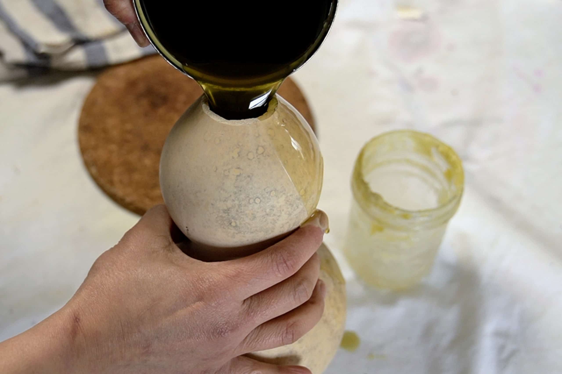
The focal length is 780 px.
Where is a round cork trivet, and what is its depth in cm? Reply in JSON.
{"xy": [140, 126], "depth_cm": 65.4}
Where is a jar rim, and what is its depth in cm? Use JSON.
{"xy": [401, 213], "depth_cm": 52.8}
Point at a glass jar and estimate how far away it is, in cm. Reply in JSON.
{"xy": [401, 206], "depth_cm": 59.6}
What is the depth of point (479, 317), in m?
0.563
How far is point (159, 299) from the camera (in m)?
0.429
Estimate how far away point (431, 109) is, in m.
0.694
